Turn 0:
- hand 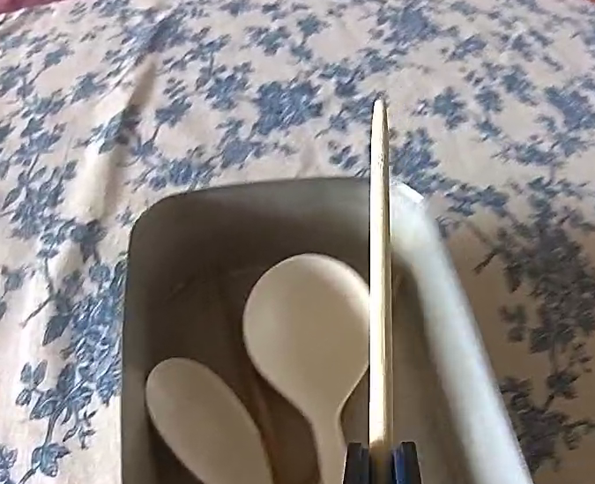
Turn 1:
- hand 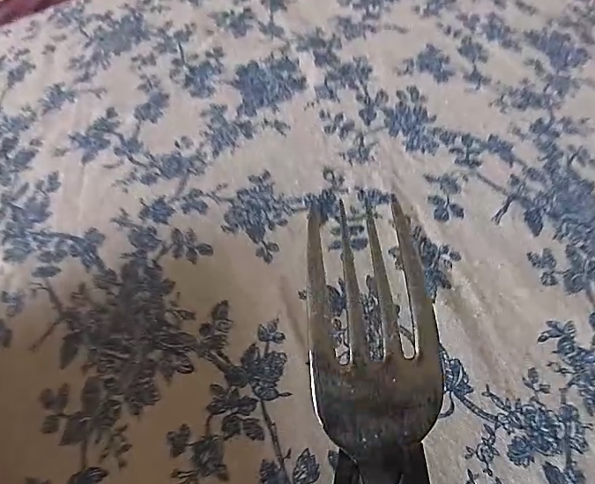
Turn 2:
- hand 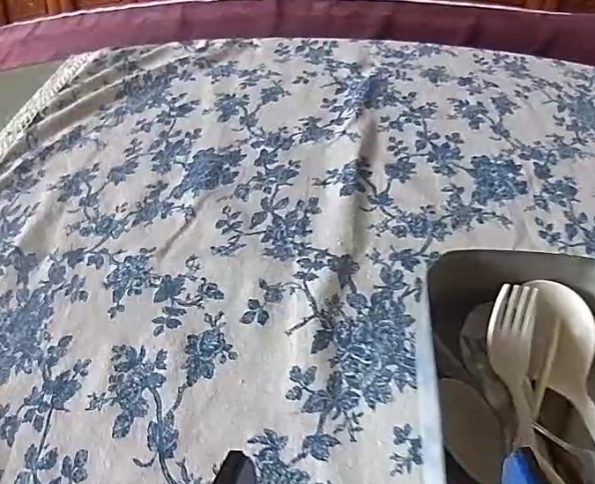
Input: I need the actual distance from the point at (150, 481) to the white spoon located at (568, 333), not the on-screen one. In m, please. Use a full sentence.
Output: The 3D distance between the point at (150, 481) and the white spoon located at (568, 333) comes to 0.236 m.
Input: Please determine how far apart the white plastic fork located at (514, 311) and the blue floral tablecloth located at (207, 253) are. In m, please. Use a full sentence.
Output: The estimated distance from the blue floral tablecloth located at (207, 253) to the white plastic fork located at (514, 311) is 0.199 m.
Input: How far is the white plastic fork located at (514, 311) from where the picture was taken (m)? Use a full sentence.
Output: Relative to the camera, the white plastic fork located at (514, 311) sits at a depth of 0.267 m.
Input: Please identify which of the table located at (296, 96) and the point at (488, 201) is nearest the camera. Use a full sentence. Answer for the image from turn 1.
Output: In the comparison between the table located at (296, 96) and the point at (488, 201), the closer to the camera is the point at (488, 201).
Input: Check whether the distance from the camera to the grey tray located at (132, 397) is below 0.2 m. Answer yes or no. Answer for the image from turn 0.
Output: yes
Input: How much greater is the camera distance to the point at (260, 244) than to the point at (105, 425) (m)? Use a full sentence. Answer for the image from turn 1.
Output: Relative to the point at (105, 425), the point at (260, 244) is further back by 0.056 m.
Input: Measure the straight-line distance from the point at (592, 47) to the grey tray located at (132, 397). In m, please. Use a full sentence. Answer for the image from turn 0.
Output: In the real scene, the point at (592, 47) and the grey tray located at (132, 397) are separated by 0.556 m, point to point.
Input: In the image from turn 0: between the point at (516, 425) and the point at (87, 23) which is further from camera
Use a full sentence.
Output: Given the point at (516, 425) and the point at (87, 23), the farther one from the lens is the point at (87, 23).
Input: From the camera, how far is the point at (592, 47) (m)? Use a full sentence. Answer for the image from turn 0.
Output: The camera is separated from the point at (592, 47) by 0.495 m.
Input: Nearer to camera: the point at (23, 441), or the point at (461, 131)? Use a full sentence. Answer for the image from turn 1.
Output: In the comparison between the point at (23, 441) and the point at (461, 131), the closer to the camera is the point at (23, 441).
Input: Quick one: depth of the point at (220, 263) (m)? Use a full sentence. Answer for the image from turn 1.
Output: The scene depth at the point at (220, 263) is 0.252 m.
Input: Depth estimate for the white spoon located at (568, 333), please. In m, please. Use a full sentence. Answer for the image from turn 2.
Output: Measured from the camera, the white spoon located at (568, 333) is 0.267 m away.
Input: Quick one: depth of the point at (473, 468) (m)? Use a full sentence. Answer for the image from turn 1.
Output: The scene depth at the point at (473, 468) is 0.177 m.
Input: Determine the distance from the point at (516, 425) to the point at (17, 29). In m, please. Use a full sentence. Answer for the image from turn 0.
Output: The distance of the point at (516, 425) from the point at (17, 29) is about 0.578 m.
